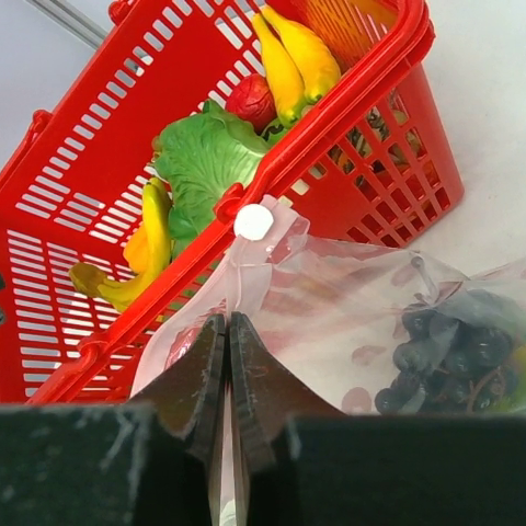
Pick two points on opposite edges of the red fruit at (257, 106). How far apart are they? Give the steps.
Physical size ≈ 5.9 cm
Opposite edges: (236, 85), (272, 121)
Size in the image = √((272 − 236)² + (121 − 85)²) = 51 px
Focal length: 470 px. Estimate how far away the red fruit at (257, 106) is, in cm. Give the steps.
Distance = focal length × physical size ÷ size in the image = 470 × 5.9 ÷ 51 = 54.4 cm
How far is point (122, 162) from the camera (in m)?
0.581
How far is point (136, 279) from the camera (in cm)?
55.4
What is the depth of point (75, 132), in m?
0.532
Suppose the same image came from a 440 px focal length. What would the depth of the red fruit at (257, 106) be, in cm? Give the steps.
Distance = focal length × physical size ÷ size in the image = 440 × 5.9 ÷ 51 = 50.9 cm
